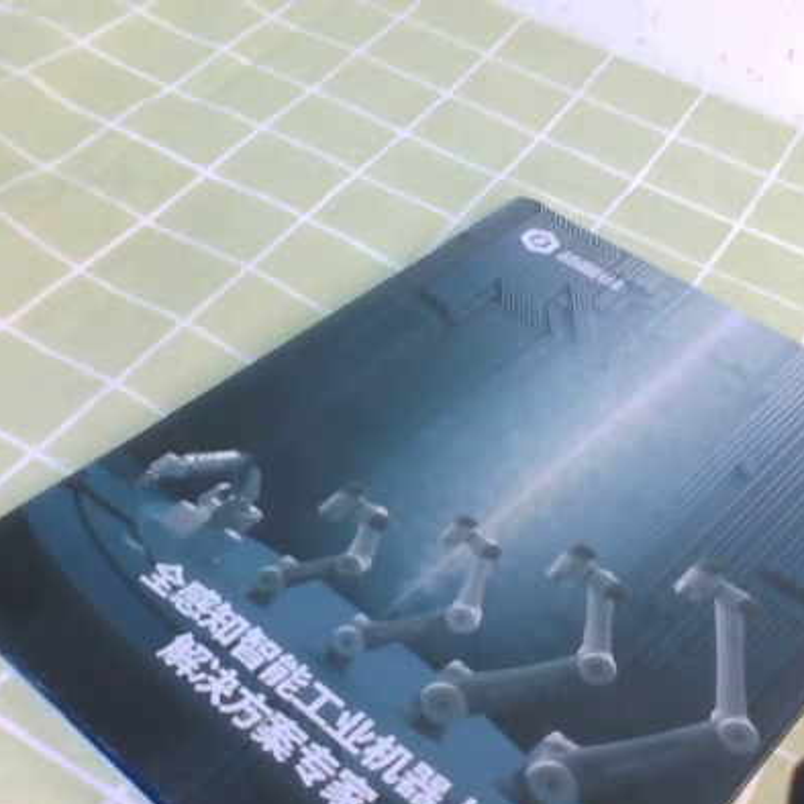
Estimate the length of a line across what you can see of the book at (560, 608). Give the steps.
Physical size ≈ 20.8 cm
Edge pixels: (289, 343), (739, 784)
Size in the image = √((739 − 289)² + (784 − 343)²) = 630 px
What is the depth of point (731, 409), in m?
0.437
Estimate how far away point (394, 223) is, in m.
0.485
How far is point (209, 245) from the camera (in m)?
0.463
